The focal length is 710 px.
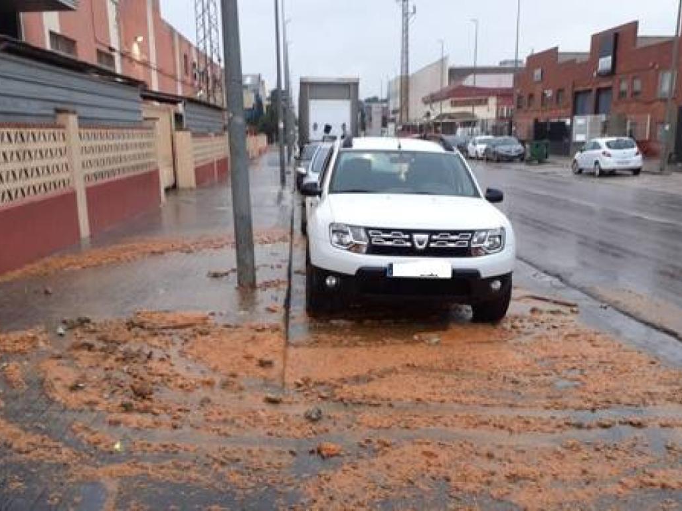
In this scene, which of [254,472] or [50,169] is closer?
[254,472]

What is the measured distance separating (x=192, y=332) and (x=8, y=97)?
16.3 ft

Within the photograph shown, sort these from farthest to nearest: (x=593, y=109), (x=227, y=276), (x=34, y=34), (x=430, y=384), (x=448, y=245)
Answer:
1. (x=593, y=109)
2. (x=34, y=34)
3. (x=227, y=276)
4. (x=448, y=245)
5. (x=430, y=384)

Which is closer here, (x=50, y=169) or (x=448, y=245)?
(x=448, y=245)

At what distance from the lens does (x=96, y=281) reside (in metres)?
8.11

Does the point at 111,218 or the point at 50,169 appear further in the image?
the point at 111,218

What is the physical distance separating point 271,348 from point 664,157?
29.1 m

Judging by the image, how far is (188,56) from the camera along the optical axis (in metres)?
39.7

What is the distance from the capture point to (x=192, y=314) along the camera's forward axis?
6.68 m

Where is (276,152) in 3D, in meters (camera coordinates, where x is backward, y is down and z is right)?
(-61.00, -8.92, -5.57)

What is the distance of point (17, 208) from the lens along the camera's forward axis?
8.61 metres

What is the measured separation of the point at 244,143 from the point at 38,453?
14.5 feet

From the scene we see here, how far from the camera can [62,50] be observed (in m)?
19.3

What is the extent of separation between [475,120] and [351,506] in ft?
253

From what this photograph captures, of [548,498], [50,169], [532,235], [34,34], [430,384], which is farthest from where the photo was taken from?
[34,34]

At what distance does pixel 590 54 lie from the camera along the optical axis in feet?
160

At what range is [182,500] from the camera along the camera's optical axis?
348 centimetres

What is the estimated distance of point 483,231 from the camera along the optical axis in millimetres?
6189

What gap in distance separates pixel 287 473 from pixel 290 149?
34.2 meters

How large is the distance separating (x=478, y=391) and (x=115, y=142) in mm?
10635

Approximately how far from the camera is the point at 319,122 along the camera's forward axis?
27238mm

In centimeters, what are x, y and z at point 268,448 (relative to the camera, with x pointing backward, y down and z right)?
(-406, 111, -42)

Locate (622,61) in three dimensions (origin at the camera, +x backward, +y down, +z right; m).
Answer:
(-44.36, -12.00, 17.38)
